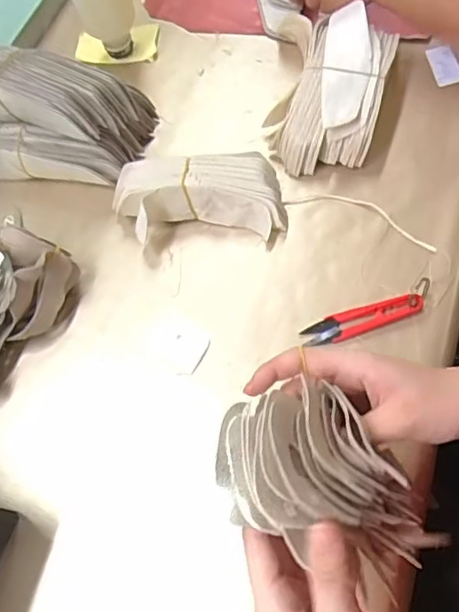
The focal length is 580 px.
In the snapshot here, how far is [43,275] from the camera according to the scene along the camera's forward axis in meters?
0.500

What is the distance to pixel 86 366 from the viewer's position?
0.507 metres

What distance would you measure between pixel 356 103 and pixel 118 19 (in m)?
0.281

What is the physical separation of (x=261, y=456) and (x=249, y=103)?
1.318 feet

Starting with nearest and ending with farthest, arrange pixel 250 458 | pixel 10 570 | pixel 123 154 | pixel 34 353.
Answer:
pixel 250 458, pixel 10 570, pixel 34 353, pixel 123 154

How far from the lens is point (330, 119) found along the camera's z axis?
0.520 m

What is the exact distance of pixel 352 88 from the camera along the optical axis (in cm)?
53.1

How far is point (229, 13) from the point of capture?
649 millimetres

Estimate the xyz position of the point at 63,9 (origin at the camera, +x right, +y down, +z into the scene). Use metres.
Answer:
(-0.188, -0.335, 0.637)

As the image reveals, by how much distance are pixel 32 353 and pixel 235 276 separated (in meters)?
0.191

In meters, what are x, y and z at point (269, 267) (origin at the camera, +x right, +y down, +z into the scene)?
(0.036, -0.035, 0.528)

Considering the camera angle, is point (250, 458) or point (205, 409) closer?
point (250, 458)

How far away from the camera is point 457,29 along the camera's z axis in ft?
1.753

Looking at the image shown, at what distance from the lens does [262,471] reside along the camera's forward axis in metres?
0.317

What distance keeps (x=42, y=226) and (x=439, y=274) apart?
0.376 metres

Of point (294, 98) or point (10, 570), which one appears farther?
point (294, 98)

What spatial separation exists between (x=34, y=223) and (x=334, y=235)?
29.4 centimetres

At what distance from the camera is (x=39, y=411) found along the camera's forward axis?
1.638 ft

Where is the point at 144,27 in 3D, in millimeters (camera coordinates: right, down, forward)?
(-100, -326, 659)

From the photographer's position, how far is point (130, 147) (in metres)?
0.575

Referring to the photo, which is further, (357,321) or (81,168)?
(81,168)

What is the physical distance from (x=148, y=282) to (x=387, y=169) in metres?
0.249

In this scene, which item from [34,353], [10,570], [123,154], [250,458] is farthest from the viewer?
[123,154]
